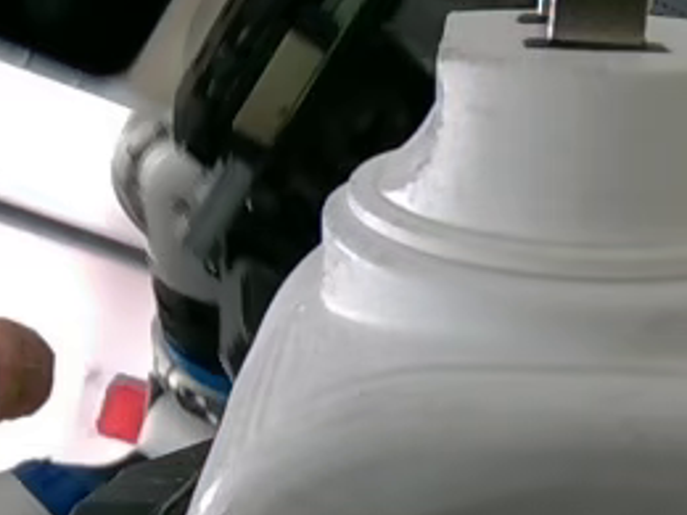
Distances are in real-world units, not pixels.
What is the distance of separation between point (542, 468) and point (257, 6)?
0.440 feet

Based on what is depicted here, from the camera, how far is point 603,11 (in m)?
0.074

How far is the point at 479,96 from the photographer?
0.225 ft

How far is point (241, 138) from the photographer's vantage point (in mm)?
185

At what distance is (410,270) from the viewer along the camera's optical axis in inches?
2.76

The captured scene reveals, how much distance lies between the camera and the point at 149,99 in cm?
18.5

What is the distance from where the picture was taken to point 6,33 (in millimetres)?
171

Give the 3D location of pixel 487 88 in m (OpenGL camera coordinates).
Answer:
(0.009, 0.011, -0.068)

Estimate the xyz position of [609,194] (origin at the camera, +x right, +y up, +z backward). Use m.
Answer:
(0.017, 0.004, -0.065)

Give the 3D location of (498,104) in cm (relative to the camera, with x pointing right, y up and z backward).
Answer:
(1.0, 1.0, -6.7)

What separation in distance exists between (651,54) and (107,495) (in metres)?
0.053

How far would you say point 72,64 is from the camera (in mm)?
177

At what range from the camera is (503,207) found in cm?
6.8

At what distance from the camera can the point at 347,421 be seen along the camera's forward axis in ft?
0.208
